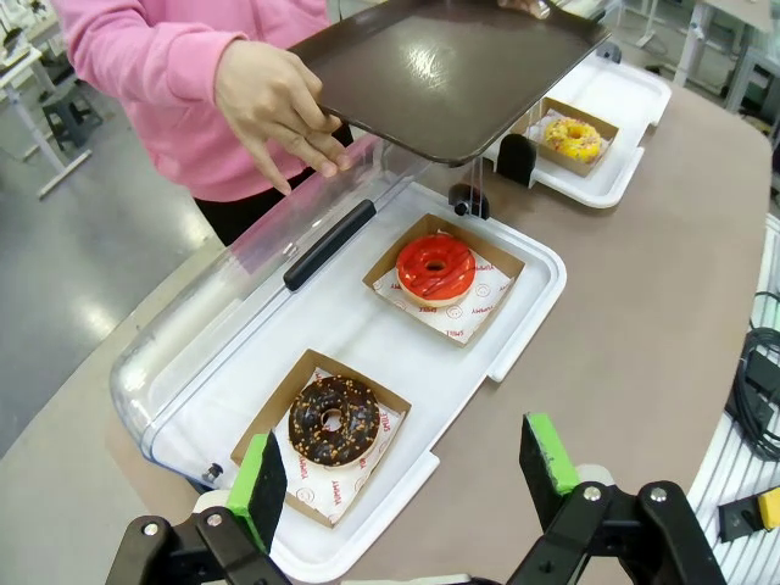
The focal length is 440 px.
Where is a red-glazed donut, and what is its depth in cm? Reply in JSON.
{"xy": [436, 265], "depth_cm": 51.2}
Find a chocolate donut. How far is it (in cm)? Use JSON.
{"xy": [329, 447], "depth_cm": 40.3}
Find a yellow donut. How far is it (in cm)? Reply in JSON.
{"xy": [569, 137], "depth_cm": 61.0}
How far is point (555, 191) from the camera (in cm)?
59.4
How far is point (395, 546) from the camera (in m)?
0.38
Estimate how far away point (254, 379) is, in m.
0.48
